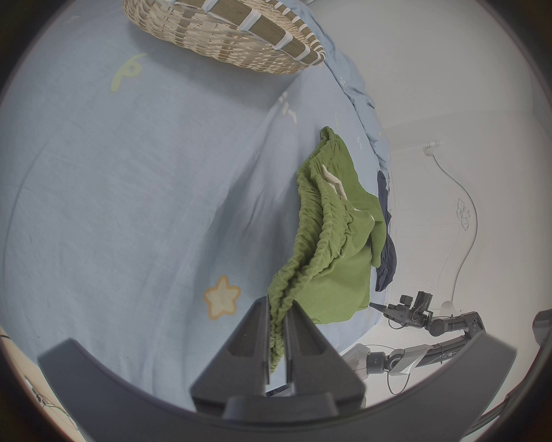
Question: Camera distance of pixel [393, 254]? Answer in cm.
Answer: 60.7 cm.

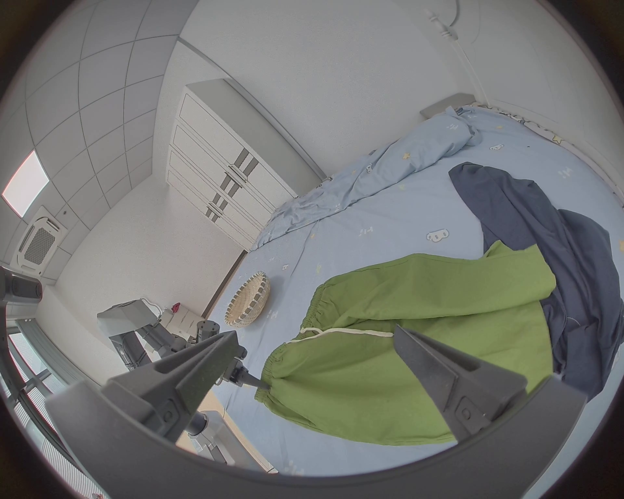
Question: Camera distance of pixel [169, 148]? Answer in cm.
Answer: 138.7 cm.

